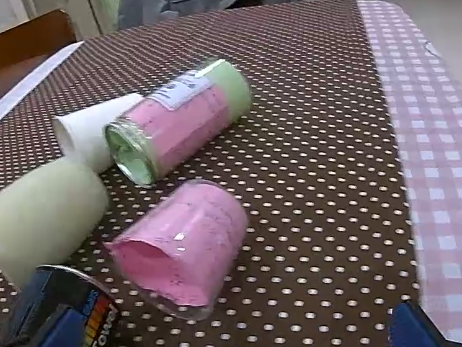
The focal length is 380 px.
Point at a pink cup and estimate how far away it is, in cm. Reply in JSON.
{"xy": [177, 253], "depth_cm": 19.5}
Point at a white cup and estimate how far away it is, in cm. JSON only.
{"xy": [80, 138], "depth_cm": 32.0}
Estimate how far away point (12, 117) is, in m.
0.55
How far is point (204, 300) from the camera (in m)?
0.21
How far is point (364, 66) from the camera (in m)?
0.42
